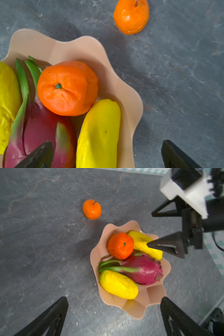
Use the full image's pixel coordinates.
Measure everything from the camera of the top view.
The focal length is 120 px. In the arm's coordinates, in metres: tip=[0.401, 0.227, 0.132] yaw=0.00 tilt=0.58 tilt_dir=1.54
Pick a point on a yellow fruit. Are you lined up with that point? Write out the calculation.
Yellow fruit: pixel (97, 145)
Spot straight below the gripper: (105, 134)
Offset right in the picture ≈ -0.009 m
Offset up in the picture ≈ -0.010 m
Picture right, in the arm's axes = (cos(yaw), sin(yaw)) = (cos(0.00), sin(0.00)) = (1.000, 0.000)
Picture up, in the arm's axes = (-sin(yaw), cos(yaw)) = (0.000, 1.000)
Move = offset right × picture right + offset up × picture up = -0.009 × (1.000, 0.000) + (-0.010) × (0.000, 1.000) = (-0.009, -0.010) m
New position = tip + move = (0.401, 0.227) + (-0.009, -0.010) = (0.392, 0.217) m
Length of the move = √((-0.009)² + (-0.010)²) = 0.013 m
Lined up (within 0.02 m)? 0.013 < 0.02, so yes
